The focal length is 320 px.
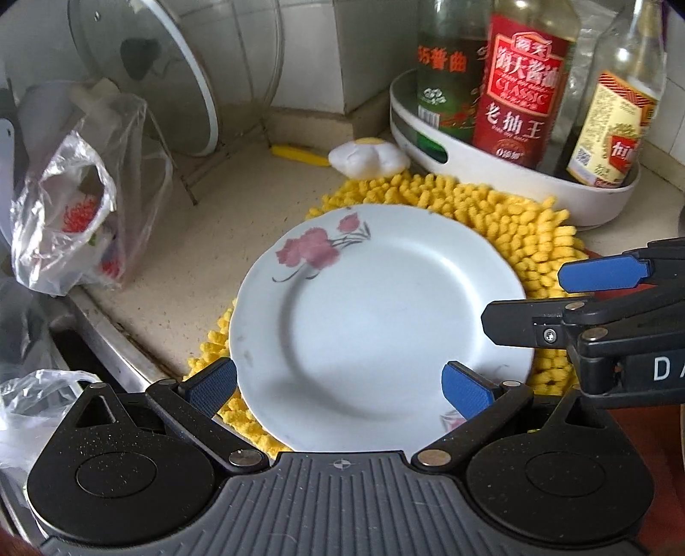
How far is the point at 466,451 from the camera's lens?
6.1 cm

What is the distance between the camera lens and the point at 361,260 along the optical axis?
0.639ft

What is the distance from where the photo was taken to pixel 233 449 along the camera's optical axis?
63 mm

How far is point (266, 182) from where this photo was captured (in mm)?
293

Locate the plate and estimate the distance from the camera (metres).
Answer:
(377, 325), 0.173 metres

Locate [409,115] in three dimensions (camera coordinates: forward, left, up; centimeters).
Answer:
(24.9, -5.9, 15.1)

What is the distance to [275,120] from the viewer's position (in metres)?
0.308

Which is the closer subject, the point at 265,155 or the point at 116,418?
the point at 116,418

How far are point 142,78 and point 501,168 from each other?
34.0 cm

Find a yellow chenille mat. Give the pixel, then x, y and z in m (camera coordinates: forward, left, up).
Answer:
[505, 223], at (0.205, -0.117, 0.045)

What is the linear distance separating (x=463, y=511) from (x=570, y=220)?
25.3cm

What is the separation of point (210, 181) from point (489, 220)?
0.272 m

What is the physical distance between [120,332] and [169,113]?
0.227m

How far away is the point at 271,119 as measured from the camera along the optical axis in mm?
309

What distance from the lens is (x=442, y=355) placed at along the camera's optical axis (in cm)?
15.9

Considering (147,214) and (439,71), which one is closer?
(439,71)

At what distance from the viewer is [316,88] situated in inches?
10.85

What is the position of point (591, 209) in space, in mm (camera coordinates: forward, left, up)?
(198, -205, 63)

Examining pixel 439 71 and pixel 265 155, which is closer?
pixel 439 71
